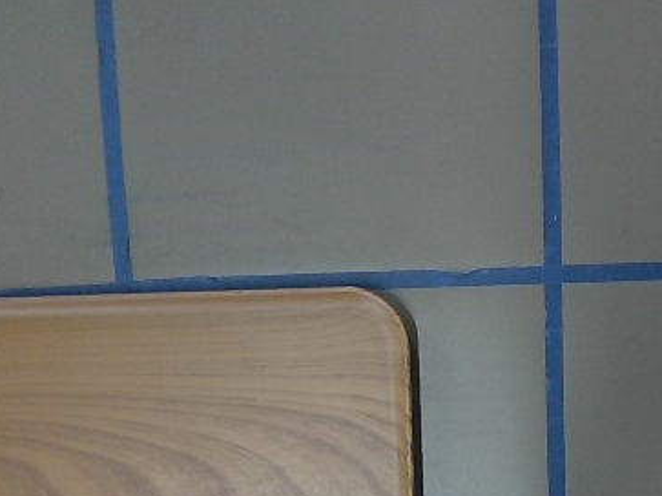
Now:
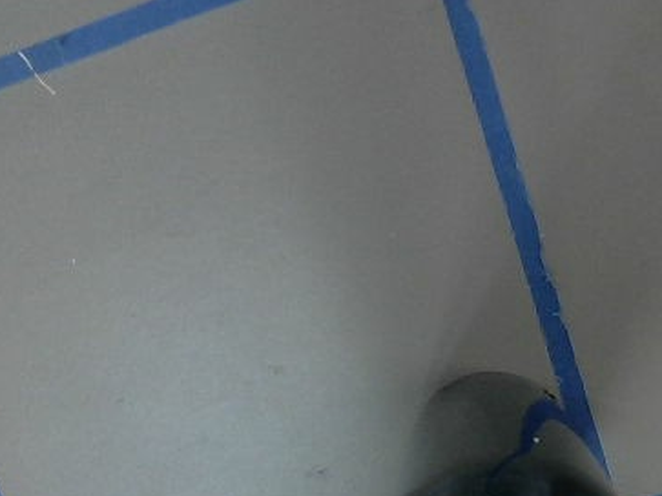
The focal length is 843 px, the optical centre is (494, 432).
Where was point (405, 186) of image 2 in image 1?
out of view
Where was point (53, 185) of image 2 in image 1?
out of view
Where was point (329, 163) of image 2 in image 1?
out of view
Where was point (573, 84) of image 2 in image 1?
out of view
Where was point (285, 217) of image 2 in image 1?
out of view
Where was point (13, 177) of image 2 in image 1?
out of view
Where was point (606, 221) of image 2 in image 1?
out of view
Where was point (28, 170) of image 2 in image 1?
out of view
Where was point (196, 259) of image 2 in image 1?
out of view
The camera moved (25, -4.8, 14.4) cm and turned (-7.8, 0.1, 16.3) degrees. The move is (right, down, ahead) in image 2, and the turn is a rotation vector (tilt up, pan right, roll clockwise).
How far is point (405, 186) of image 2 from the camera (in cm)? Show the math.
Same point in image 1: out of view, so can't triangulate
Estimated depth ≈ 32.2 cm
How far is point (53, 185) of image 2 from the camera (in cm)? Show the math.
Same point in image 1: out of view, so can't triangulate
Estimated depth ≈ 31.8 cm
